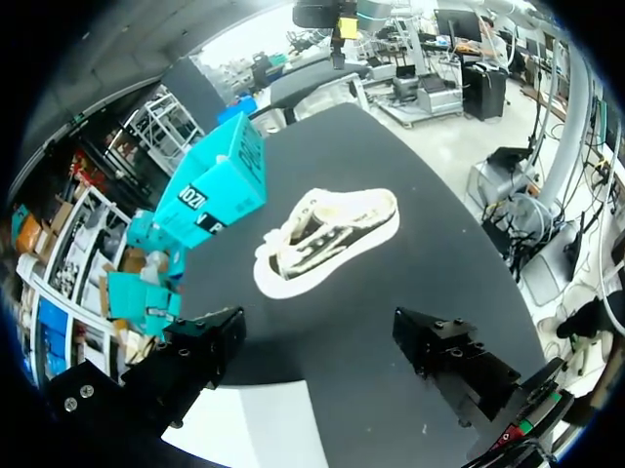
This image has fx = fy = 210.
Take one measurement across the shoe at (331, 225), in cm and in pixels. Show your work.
Real size ~ 25.6 cm
Opposite edges: (254, 275), (387, 190)
Apparent size = sqrt((387 - 254)**2 + (275 - 190)**2) = 158 px
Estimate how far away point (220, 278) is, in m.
0.42
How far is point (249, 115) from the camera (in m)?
1.20
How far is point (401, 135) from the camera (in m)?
1.56
